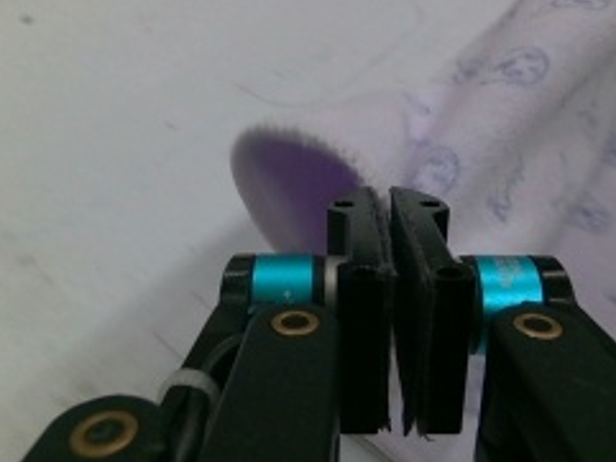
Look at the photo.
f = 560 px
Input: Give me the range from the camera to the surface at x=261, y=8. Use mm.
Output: The surface at x=261, y=8 sits about 311 mm away.
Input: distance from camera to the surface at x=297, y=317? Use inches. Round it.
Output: I'd say 3 in.
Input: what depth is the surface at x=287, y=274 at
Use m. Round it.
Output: Looks like 0.09 m.
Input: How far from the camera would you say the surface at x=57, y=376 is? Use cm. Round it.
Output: Somewhere near 18 cm.
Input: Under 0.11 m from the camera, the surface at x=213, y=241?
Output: Nope
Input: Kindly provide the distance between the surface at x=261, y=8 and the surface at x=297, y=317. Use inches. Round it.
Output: It comes to 11 in.
